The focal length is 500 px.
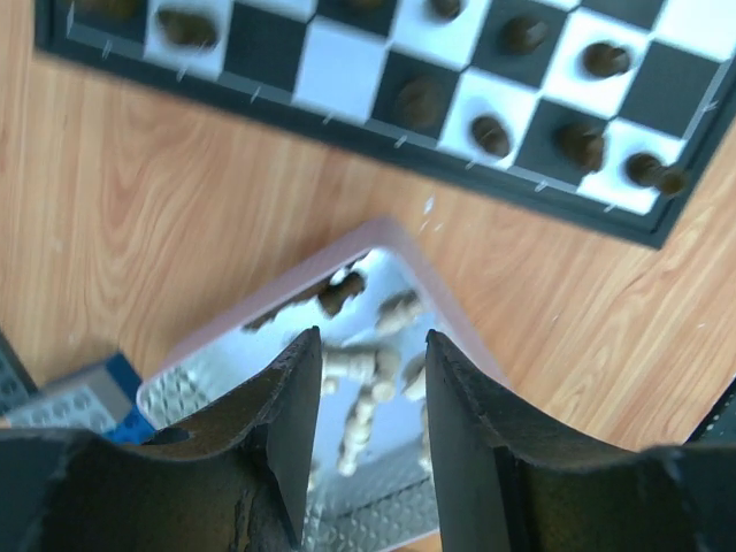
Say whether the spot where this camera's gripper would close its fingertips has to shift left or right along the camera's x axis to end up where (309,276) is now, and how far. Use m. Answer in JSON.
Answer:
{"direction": "left", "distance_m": 0.030}

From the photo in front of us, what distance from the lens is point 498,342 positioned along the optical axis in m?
0.296

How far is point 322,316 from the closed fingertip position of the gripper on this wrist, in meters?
0.150

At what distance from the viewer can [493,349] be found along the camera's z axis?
29.7cm

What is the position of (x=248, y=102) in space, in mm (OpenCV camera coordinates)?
(-56, -81, 234)

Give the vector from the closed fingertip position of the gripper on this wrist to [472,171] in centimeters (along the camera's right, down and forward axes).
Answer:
(4.8, -6.9, 8.9)

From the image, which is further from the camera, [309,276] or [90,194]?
[90,194]

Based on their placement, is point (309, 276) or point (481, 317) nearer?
point (309, 276)

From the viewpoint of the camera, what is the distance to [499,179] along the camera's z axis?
0.781 feet

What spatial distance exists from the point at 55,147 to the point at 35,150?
1.2 centimetres

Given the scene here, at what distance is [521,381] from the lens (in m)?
0.305

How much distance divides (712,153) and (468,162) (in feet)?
0.364

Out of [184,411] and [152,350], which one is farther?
[152,350]

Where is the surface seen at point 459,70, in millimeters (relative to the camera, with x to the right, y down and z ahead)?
(41, -91, 221)

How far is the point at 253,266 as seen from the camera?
11.42 inches

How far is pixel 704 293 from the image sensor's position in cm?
27.3

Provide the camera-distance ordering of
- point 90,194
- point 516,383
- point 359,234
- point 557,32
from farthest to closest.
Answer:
point 516,383 > point 90,194 > point 359,234 > point 557,32

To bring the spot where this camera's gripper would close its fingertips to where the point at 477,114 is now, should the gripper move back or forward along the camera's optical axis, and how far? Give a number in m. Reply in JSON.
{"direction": "forward", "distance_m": 0.078}

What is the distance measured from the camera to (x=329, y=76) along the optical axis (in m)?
0.226

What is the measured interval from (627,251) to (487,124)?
0.111m

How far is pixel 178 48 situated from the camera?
0.228 meters

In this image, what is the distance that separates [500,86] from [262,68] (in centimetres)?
10.8

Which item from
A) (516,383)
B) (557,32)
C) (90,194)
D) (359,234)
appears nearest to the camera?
(557,32)

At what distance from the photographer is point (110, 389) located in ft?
0.995

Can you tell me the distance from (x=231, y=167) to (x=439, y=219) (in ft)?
0.378

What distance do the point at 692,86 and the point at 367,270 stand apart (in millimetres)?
178

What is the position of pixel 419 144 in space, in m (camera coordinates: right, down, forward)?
(0.024, -0.062, 0.235)
